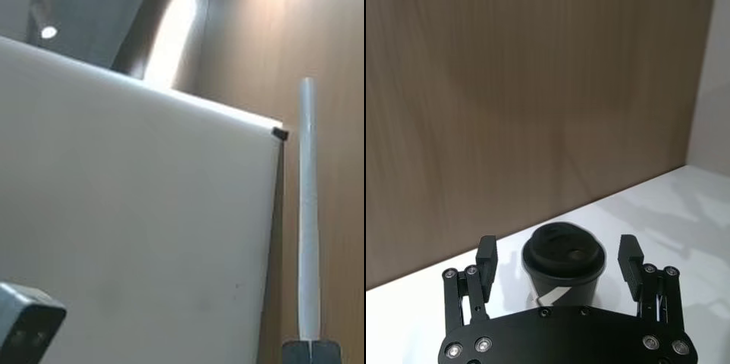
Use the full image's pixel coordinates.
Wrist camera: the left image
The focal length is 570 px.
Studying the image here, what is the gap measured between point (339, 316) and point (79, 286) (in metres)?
0.380

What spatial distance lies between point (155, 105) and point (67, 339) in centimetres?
38.0

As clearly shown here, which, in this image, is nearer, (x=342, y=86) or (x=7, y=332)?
(x=7, y=332)

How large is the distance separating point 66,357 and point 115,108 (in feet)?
1.240

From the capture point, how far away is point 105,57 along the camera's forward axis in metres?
4.879

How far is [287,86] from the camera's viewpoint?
3.478 feet

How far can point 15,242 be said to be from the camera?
33.22 inches

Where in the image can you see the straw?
[309, 216]

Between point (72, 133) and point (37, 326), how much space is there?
24.41 inches

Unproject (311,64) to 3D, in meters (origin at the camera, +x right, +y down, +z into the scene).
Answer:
(0.221, -0.201, 0.978)

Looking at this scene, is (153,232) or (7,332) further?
(153,232)

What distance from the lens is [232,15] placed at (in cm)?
156.6

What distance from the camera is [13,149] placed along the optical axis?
0.864 m

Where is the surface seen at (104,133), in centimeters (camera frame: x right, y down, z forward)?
(-11.5, -7.2, 90.5)

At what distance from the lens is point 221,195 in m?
0.944

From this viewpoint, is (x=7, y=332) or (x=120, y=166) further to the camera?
(x=120, y=166)

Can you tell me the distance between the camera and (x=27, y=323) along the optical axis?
11.42 inches

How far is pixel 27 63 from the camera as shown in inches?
35.04
